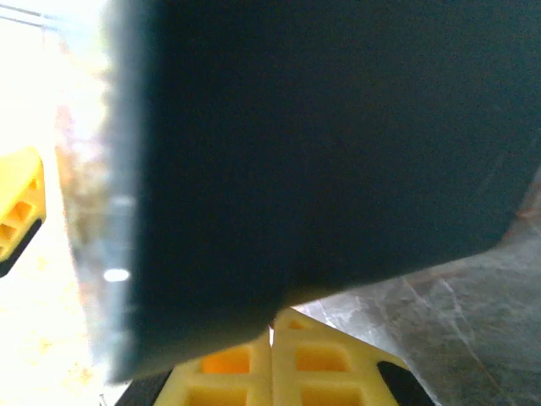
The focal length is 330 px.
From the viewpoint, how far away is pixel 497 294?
6.9 centimetres

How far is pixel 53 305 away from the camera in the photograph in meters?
0.586

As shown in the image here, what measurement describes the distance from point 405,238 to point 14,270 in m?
0.701

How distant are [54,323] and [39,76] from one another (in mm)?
472

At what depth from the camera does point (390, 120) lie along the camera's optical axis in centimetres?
5.0

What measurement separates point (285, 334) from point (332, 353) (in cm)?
1.1

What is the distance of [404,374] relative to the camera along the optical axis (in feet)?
0.197

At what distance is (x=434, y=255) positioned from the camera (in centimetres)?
6.5

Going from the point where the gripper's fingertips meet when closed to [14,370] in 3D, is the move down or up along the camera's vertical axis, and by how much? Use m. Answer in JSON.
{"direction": "down", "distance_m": 0.245}

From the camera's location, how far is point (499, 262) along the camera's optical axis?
0.069 metres

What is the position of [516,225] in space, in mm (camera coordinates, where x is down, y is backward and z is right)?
(5, -66, 49)

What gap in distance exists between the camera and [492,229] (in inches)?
2.62

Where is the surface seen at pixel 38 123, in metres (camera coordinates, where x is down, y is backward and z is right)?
(-0.148, -0.628, -0.452)

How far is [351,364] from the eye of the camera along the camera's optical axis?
2.61 inches

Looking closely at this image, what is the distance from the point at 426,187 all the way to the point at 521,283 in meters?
0.031

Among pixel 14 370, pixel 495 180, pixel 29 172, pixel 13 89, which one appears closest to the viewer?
pixel 495 180

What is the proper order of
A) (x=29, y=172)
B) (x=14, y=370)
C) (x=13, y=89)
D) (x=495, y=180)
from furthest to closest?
1. (x=13, y=89)
2. (x=14, y=370)
3. (x=29, y=172)
4. (x=495, y=180)

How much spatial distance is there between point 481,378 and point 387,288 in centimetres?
2.8

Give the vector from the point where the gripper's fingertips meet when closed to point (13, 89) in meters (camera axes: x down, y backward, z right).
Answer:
(-0.244, -0.523, -0.492)

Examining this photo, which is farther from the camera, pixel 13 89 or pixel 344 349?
pixel 13 89

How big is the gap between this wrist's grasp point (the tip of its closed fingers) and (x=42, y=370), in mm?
665

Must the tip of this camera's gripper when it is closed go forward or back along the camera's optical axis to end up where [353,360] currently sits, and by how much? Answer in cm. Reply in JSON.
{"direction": "back", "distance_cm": 2.8}

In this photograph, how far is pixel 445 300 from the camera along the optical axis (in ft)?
0.257

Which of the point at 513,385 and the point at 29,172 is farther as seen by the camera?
the point at 29,172

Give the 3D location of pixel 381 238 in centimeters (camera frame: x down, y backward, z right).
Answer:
(0.7, -5.9, 1.9)

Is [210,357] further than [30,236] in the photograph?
No

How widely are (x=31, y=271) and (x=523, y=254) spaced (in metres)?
0.710
